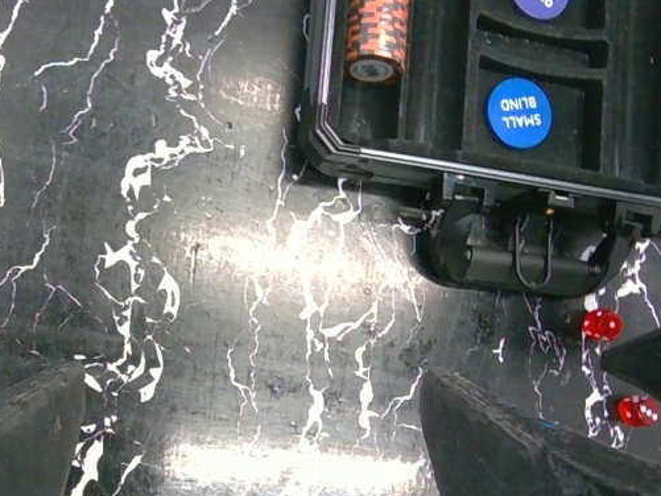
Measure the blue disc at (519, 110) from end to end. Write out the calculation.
True span ~ 4.8 cm
Opposite edges: (519, 78), (519, 148)
Apparent span = 148 - 78 = 70 px
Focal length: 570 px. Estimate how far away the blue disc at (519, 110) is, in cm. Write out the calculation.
Distance from the camera = focal length * true span / apparent span = 570 * 4.8 / 70 = 39.1 cm
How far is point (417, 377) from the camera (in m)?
0.377
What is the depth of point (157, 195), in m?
0.349
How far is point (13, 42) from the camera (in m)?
0.337
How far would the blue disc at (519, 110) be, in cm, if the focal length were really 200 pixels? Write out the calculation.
Distance from the camera = focal length * true span / apparent span = 200 * 4.8 / 70 = 13.7 cm
